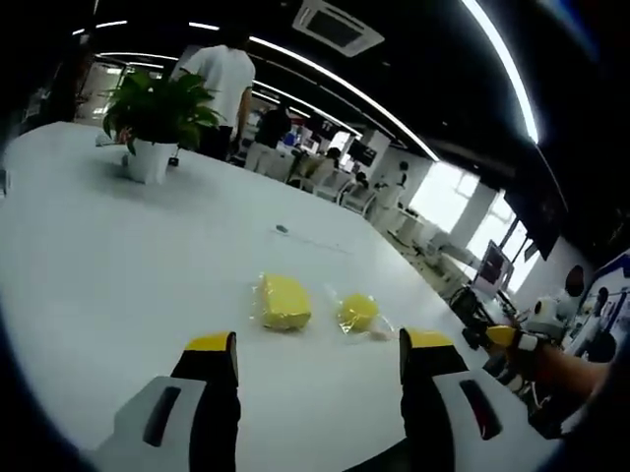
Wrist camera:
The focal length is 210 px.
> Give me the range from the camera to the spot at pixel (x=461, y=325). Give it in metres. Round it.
0.63
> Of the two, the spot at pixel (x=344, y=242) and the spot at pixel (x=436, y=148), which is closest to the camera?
spot at pixel (x=344, y=242)
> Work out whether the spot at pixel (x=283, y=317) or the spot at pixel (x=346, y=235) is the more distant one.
spot at pixel (x=346, y=235)
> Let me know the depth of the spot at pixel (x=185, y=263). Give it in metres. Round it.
0.31
